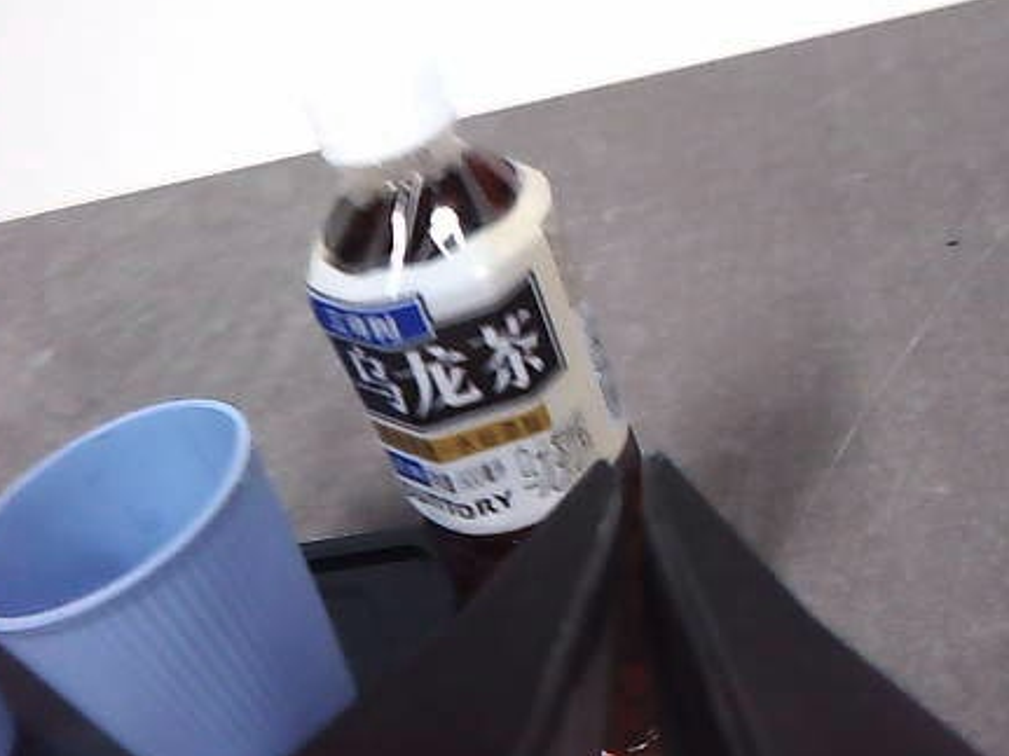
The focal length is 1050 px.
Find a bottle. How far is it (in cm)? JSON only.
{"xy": [448, 312], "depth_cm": 23.3}
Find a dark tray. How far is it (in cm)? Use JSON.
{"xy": [385, 588], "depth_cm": 38.3}
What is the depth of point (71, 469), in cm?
32.0
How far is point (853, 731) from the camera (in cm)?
7.0
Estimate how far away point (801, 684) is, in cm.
7.6
